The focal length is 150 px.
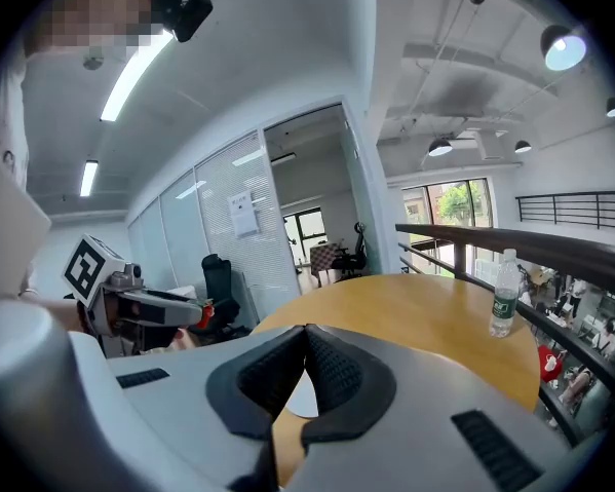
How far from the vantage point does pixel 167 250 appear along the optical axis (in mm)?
2133

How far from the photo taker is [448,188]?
3.622m

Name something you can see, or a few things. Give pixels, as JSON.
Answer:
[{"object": "plate", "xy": [302, 396]}]

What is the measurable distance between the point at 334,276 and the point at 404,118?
4.043 m

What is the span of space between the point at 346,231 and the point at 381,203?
2970 mm

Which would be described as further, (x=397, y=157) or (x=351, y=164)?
(x=397, y=157)

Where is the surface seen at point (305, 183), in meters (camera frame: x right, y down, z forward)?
(-0.058, -1.708, 4.059)

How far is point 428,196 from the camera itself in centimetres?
386.3

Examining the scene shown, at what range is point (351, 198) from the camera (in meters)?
3.985

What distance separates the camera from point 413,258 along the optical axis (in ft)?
12.079

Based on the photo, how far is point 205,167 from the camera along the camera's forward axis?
1.702 m

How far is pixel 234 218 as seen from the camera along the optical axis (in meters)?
1.680

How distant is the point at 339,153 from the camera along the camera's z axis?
371.8cm

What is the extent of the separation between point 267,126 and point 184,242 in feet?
6.459

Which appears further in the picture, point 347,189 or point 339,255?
point 347,189

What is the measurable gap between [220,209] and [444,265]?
2.179 meters

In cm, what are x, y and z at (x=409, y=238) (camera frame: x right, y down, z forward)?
(285.8, -20.9, 391.1)

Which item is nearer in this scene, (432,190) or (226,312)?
(226,312)
